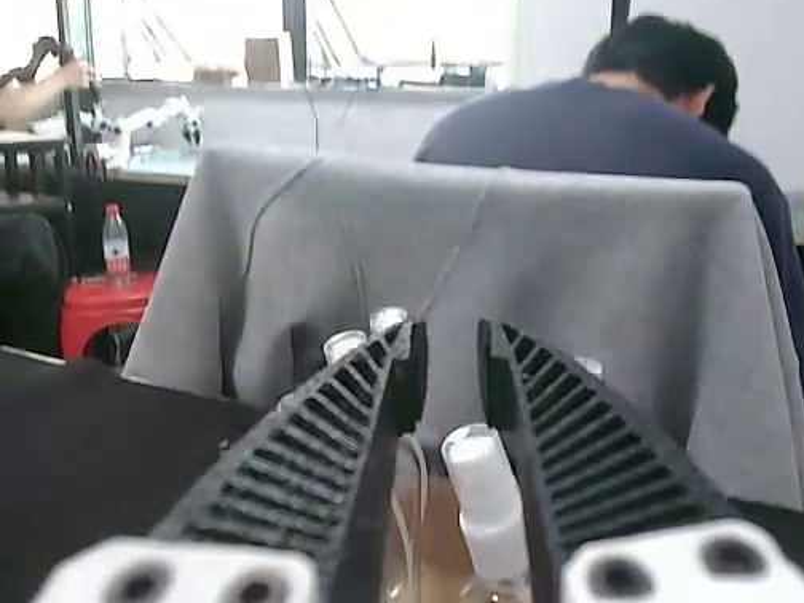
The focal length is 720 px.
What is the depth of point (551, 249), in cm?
51.9
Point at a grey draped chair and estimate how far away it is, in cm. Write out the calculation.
Pixel: (480, 252)
Endpoints: (170, 247), (795, 351)
Span in pixels = sqrt((795 - 170)^2 + (351 - 247)^2) = 634 px
Actual span: about 49.4 cm
Depth = focal length * actual span / span in pixels = 720 * 49.4 / 634 = 56.1 cm
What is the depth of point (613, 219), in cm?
50.3
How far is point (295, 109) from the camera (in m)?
2.56
